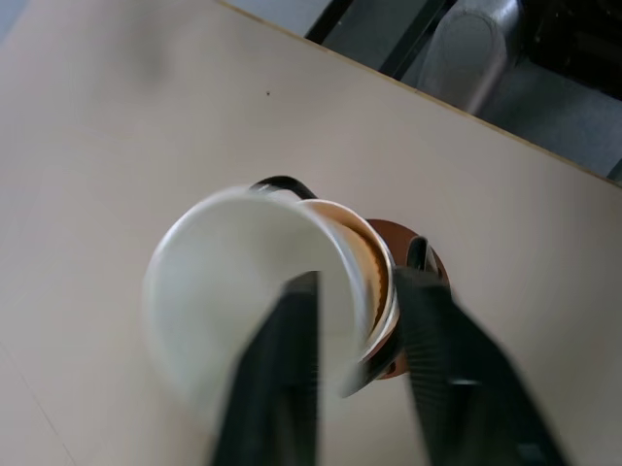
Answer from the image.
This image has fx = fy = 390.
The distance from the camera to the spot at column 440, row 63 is 389 mm.
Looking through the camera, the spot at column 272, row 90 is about 304 mm away.
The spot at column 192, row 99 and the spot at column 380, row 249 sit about 261 mm from each other.
